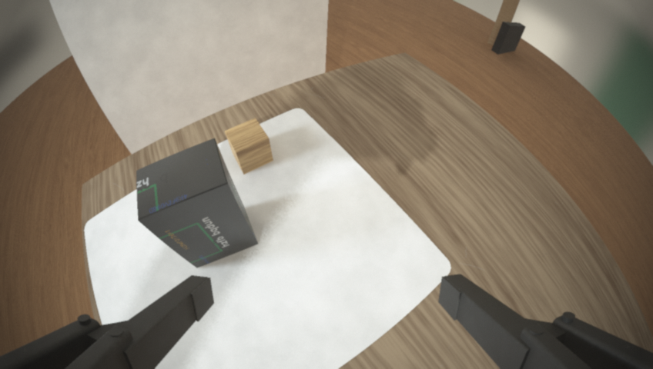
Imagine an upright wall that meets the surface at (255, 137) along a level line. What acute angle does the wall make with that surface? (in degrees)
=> 90 deg
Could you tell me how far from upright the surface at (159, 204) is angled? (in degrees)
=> 90 deg
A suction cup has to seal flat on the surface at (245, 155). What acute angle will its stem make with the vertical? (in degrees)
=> 90 deg
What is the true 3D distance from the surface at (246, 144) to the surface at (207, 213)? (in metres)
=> 0.11 meters
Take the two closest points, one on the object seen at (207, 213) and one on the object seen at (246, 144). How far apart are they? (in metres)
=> 0.04 meters
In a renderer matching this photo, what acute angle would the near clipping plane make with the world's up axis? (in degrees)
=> 56 deg
